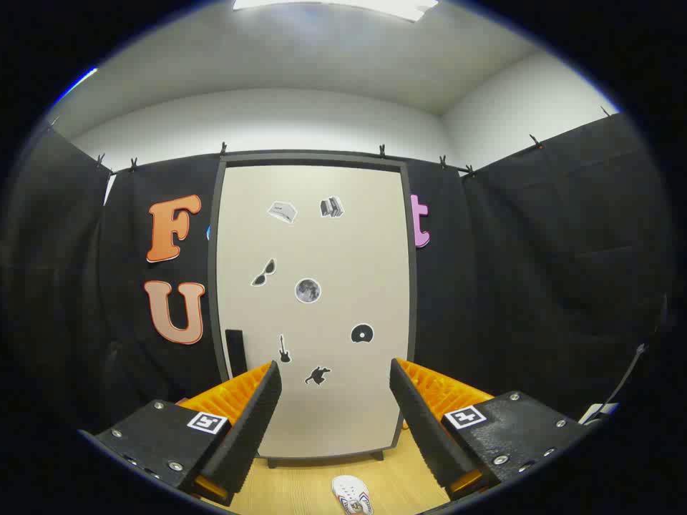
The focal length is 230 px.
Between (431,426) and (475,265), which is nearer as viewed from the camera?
(431,426)

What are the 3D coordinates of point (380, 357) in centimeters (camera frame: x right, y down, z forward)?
(6.9, 20.7, 38.8)

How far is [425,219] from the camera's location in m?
1.16

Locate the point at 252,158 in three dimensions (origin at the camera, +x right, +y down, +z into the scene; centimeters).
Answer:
(-17.0, -21.9, 38.8)

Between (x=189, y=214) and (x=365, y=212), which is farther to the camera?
(x=189, y=214)

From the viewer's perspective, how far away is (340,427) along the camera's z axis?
0.35 meters

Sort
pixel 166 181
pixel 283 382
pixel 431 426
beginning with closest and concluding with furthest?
pixel 431 426 → pixel 283 382 → pixel 166 181

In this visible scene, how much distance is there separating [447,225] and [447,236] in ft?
0.23

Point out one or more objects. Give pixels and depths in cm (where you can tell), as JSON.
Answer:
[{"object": "closed shoe cabinet door", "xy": [314, 307], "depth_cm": 37.6}, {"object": "wooden floor", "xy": [292, 491]}]

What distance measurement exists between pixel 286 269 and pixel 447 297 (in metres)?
0.97

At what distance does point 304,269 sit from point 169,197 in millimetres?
973

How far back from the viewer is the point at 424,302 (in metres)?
1.09

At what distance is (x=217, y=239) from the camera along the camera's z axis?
0.35m

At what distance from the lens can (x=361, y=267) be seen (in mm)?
402

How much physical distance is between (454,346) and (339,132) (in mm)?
1568

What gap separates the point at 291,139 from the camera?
3.949 ft

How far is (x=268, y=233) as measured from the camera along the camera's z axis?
14.80 inches

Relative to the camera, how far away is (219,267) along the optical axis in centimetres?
35.0
